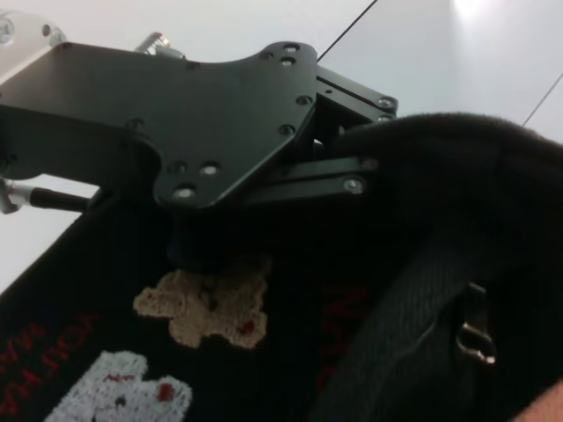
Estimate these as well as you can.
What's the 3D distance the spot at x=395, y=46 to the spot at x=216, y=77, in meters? 0.823 meters
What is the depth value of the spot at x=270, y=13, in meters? 0.837 meters
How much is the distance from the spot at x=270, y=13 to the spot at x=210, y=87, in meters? 0.762 meters
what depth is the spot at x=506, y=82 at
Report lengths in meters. 0.759 meters
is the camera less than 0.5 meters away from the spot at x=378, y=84 No
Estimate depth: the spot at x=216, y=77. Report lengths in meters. 0.132 meters
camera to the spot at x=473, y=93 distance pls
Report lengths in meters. 0.767 meters
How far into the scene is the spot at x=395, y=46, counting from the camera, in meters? 0.892 meters
